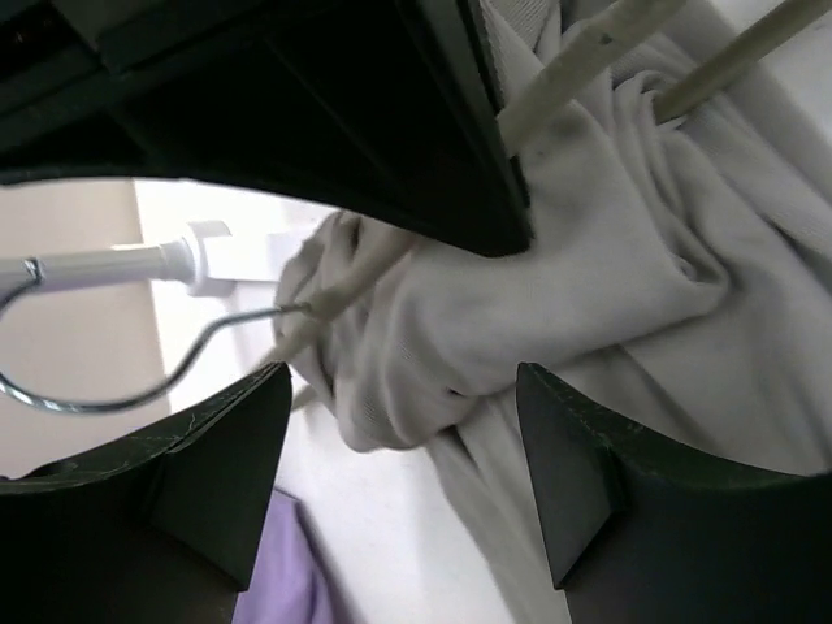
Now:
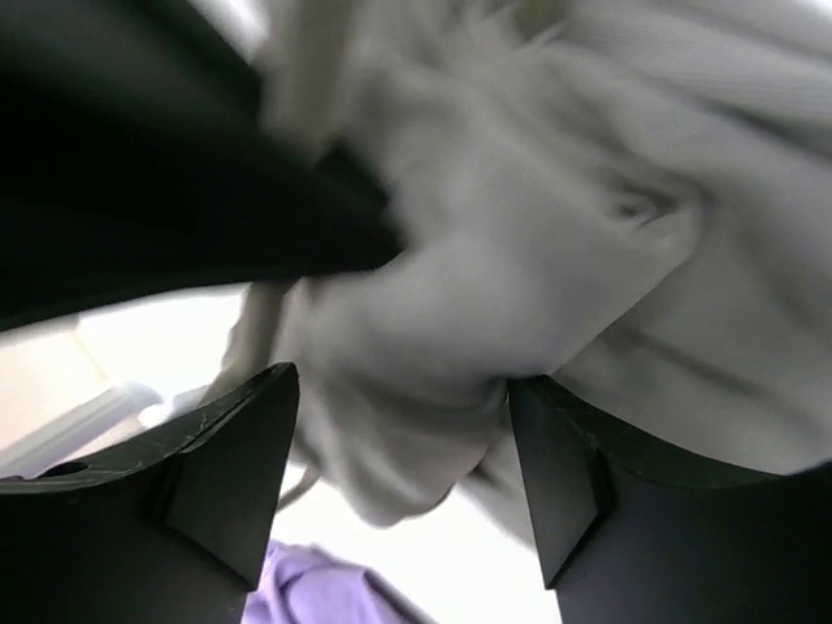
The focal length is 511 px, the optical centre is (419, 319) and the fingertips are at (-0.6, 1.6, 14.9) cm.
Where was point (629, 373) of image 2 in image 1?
[607, 383]
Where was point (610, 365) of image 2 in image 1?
[589, 375]
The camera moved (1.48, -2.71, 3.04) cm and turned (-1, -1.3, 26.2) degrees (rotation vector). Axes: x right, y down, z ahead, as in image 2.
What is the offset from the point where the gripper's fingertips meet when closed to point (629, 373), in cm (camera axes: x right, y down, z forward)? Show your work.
Match in image 1: (607, 383)
Lens distortion: small
Without the rotation = (607, 383) rotated by (1, 1.3, -26.2) degrees = (627, 282)
Parallax in y = 282 − 373 = -91 px
Pixels from centre = 282 − 319 = -37 px
Depth = (focal length × move down − pixels from centre × move ahead) ÷ parallax = (511 × (-2.71) − (-37) × 3.04) ÷ (-91) = (-1384.81 − (-112.48)) ÷ (-91) = -1272.33 ÷ (-91) = 14.0 cm
Right of the camera = (x − centre x) × depth ÷ focal length = (629 − 419) × 14.0 ÷ 511 = 5.8 cm
Down from the camera = (y − centre y) × depth ÷ focal length = (373 − 319) × 14.0 ÷ 511 = 1.5 cm
Offset = (right, down, depth) − fingertips = (5.8, 1.5, 14.0) − (-0.6, 1.6, 14.9) = (6.4, -0.1, -0.9) cm
Is that point where the fingertips would close? no
